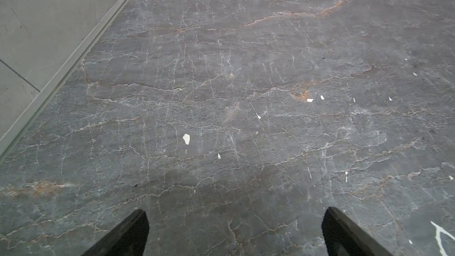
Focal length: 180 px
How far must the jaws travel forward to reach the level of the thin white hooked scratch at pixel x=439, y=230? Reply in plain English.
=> The remaining forward travel before the fingers are even with the thin white hooked scratch at pixel x=439, y=230 is 1.9 cm.
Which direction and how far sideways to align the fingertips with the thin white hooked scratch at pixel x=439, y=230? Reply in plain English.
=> For the fingers to line up with the thin white hooked scratch at pixel x=439, y=230, the hand should shift 14.8 cm right.
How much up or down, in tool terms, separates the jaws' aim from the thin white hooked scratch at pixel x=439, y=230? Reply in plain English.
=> In the gripper's frame, the thin white hooked scratch at pixel x=439, y=230's up/down displacement from the approach line is 3.8 cm down.
